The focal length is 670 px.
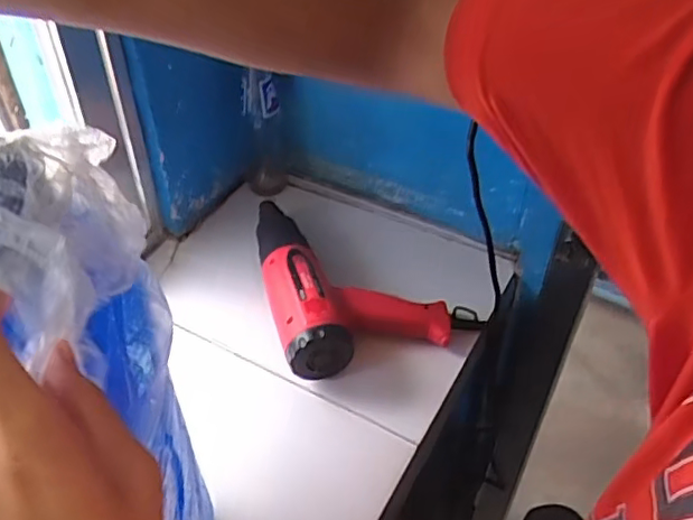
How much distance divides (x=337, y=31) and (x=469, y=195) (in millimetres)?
594

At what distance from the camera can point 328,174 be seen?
1013mm

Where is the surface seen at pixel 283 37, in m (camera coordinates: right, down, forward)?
(-0.031, -0.108, 0.325)

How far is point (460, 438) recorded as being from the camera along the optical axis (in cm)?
119.8

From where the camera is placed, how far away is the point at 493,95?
29.7 cm

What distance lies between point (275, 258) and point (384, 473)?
273 mm

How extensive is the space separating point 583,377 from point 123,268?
74.28 inches

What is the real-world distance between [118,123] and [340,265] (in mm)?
367

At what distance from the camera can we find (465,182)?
2.865 feet

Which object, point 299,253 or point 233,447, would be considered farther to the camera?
point 299,253

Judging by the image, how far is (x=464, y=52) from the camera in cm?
29.6

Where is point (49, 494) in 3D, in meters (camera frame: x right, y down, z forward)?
(-0.085, 0.067, 0.188)

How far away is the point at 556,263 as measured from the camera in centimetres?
78.3

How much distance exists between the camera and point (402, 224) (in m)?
0.962

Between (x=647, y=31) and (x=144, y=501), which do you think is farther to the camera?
(x=647, y=31)

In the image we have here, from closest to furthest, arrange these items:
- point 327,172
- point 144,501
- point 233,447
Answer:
point 144,501 < point 233,447 < point 327,172

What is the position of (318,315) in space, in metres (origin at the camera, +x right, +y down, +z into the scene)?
(-0.030, 0.059, 0.715)

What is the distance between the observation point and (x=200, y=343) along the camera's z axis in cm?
78.0

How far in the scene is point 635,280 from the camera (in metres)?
0.340

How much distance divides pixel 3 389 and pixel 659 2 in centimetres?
26.7

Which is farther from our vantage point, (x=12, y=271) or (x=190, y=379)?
(x=190, y=379)

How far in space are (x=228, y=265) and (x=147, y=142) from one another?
19.5cm

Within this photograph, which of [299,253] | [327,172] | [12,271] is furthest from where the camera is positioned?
[327,172]
